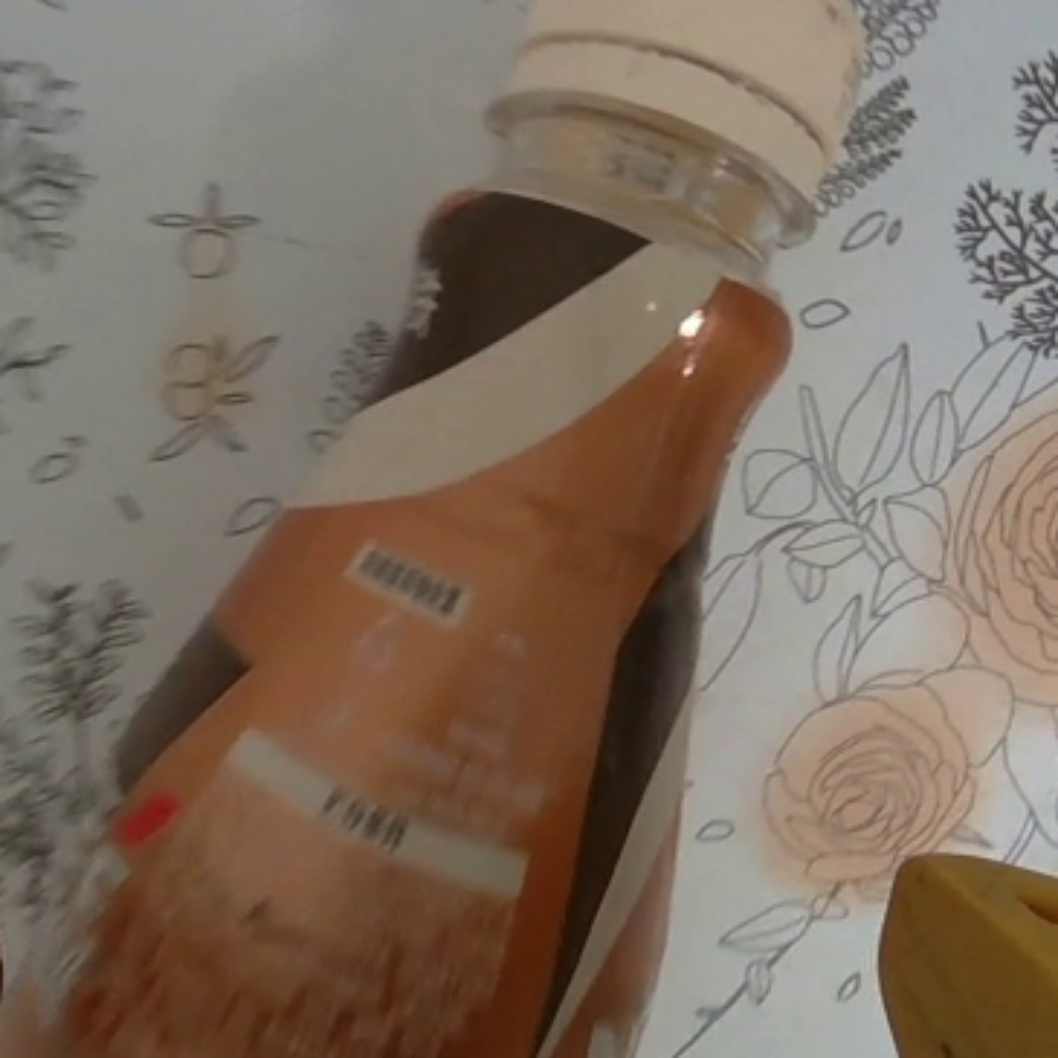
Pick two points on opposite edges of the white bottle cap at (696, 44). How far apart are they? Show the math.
Physical span ≈ 3.0 cm
Edge pixels: (535, 3), (856, 85)
Span in the image = √((856 − 535)² + (85 − 3)²) = 331 px
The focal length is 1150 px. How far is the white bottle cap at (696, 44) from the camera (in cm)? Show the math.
Distance = focal length × physical span / span in the image = 1150 × 3.0 / 331 = 10.4 cm
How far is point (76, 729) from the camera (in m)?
0.139
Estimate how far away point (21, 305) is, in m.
0.129
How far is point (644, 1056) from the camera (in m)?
0.151
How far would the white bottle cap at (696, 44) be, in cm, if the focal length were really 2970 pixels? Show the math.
Distance = focal length × physical span / span in the image = 2970 × 3.0 / 331 = 26.9 cm
